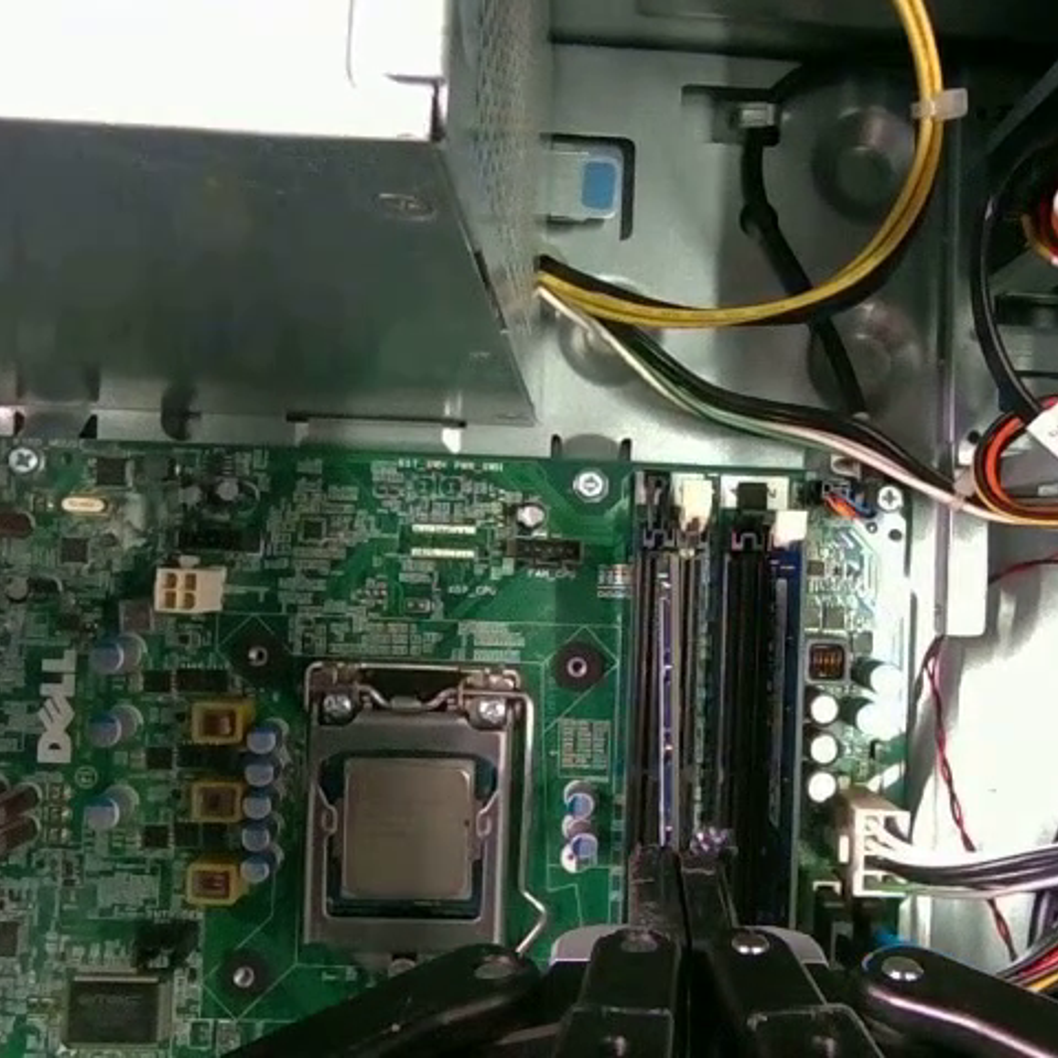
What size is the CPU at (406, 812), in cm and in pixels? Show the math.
True size ≈ 3.3 cm
Endpoints: (406, 757), (406, 900)
Size in the image = 900 - 757 = 143 px
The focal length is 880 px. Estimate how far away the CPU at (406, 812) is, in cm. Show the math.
Depth = focal length × true size / size in the image = 880 × 3.3 / 143 = 20.3 cm
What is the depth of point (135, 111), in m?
0.068
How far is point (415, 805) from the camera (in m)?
0.201
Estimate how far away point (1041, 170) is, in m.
0.167
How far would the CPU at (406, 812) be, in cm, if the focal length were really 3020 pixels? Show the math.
Depth = focal length × true size / size in the image = 3020 × 3.3 / 143 = 69.7 cm
